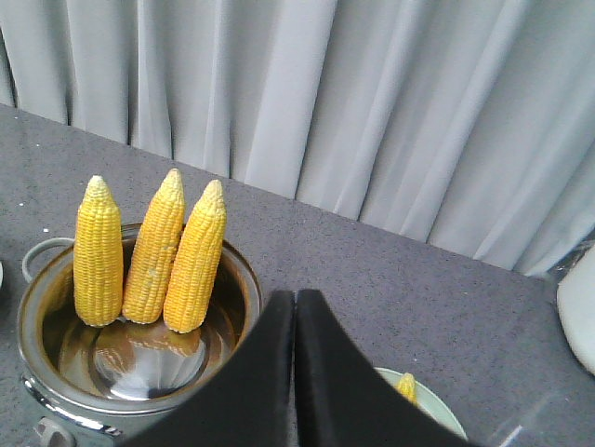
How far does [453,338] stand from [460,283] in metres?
0.114

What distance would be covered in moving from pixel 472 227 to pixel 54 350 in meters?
0.630

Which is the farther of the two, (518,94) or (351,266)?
(351,266)

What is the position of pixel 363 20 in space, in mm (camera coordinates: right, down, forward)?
(94, -265, 646)

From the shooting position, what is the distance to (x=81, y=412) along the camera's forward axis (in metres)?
0.392

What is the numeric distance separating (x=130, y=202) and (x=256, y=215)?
0.207m

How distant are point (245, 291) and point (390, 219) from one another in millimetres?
381

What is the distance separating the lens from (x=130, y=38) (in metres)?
0.768

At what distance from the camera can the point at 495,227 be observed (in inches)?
29.70

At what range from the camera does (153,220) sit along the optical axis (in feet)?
1.668

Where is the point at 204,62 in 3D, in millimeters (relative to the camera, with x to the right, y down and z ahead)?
(-149, -241, 755)

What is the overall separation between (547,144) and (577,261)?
205mm

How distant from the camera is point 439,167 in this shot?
0.709 metres

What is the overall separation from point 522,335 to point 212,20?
0.660m

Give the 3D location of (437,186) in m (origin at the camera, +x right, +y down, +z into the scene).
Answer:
(0.224, -0.038, 0.731)

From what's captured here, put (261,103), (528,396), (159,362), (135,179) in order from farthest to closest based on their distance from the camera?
1. (135,179)
2. (261,103)
3. (528,396)
4. (159,362)

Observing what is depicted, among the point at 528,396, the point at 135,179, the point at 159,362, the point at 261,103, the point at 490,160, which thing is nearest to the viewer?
the point at 159,362

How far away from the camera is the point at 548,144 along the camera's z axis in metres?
0.650

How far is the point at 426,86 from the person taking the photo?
668 millimetres

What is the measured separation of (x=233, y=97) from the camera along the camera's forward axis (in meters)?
0.763

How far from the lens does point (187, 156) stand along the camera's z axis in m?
0.866

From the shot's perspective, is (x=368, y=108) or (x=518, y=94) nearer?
(x=518, y=94)

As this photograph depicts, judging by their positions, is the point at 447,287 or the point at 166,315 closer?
the point at 166,315
